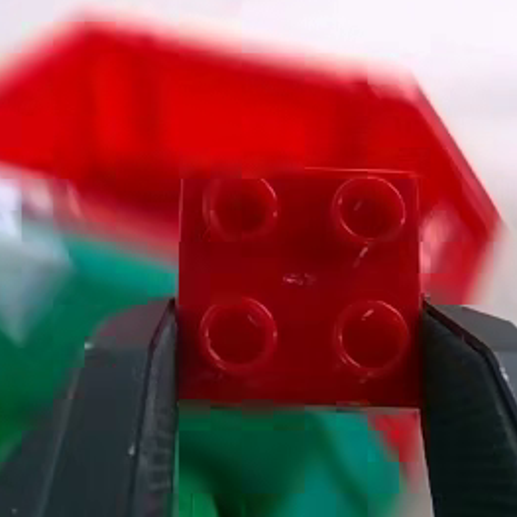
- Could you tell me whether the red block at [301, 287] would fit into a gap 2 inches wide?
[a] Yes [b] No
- [a]
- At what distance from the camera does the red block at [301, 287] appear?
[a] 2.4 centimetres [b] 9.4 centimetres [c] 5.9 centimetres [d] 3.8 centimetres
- [b]
